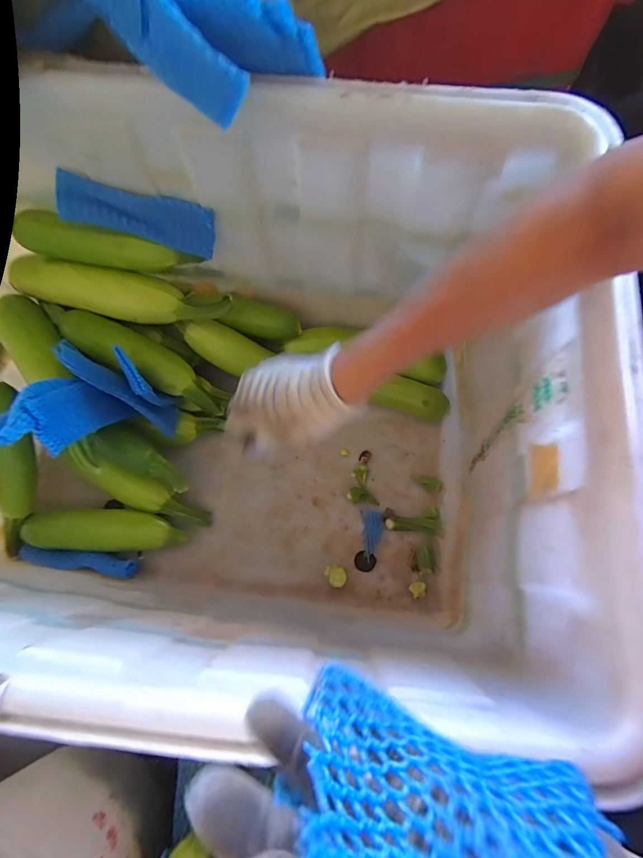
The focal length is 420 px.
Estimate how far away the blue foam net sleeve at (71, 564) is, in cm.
57.3
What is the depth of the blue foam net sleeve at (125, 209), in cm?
48.5
